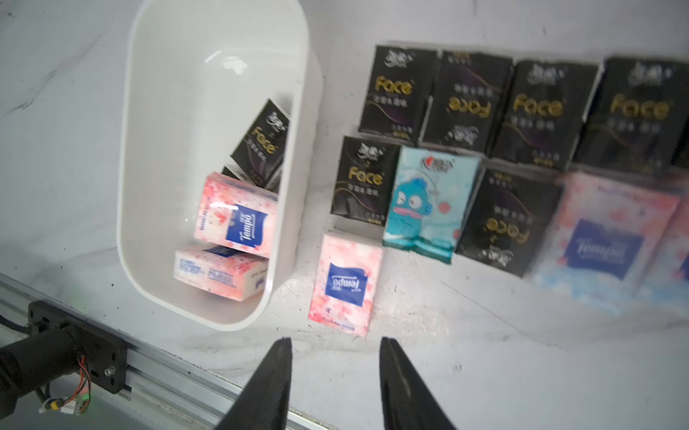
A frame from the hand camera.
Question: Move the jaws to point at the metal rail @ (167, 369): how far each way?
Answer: 0.213 meters left, 0.208 meters down

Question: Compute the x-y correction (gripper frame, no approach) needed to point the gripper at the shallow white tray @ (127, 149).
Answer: 0.178 meters left, 0.043 meters up

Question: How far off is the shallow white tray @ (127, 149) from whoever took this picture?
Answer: 0.205 meters

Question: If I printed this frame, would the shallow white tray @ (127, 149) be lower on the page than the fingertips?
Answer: no

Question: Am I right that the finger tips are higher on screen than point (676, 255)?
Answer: no

